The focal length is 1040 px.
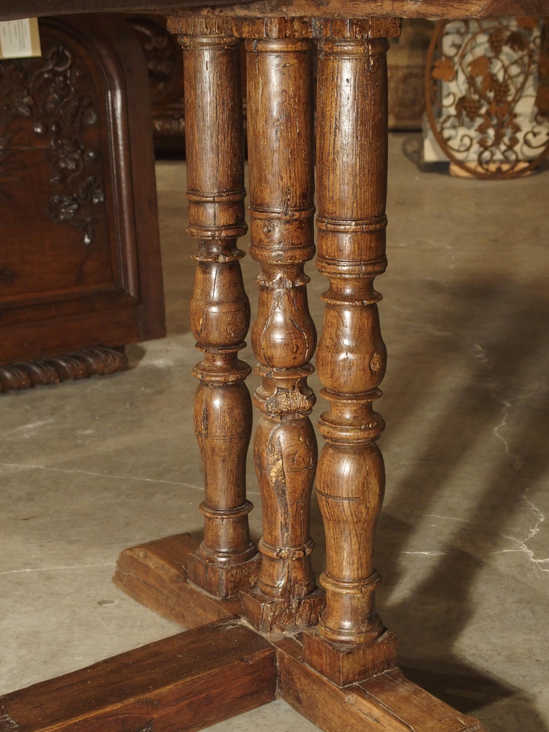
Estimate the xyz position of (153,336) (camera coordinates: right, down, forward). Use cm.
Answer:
(-44, -11, 378)

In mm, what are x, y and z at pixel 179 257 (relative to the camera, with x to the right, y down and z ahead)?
(-478, -540, 5191)

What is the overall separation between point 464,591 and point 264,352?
32.5 inches

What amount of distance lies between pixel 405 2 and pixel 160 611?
4.26 feet

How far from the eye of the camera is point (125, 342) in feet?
12.2

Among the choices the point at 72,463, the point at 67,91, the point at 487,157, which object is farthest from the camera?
the point at 487,157

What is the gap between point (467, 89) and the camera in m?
7.20

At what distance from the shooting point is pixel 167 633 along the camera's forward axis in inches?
79.8

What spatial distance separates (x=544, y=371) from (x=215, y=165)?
212 cm

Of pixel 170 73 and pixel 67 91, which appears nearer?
pixel 67 91

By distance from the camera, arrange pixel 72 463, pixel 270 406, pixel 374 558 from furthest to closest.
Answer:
pixel 72 463 > pixel 374 558 > pixel 270 406

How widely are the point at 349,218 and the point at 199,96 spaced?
1.32 feet

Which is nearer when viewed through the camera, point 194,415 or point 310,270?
point 194,415

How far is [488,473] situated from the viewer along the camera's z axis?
9.16 feet

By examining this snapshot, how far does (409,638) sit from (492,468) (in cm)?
90

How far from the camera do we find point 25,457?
294cm

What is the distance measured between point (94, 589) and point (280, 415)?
29.8 inches

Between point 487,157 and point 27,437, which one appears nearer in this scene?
point 27,437

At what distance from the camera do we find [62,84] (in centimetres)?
341

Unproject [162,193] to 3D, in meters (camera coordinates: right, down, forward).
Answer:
(-0.73, -1.13, 6.79)

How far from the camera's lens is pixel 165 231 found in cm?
575

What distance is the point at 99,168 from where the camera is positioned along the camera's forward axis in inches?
139

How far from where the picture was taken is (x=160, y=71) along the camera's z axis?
7.51 metres
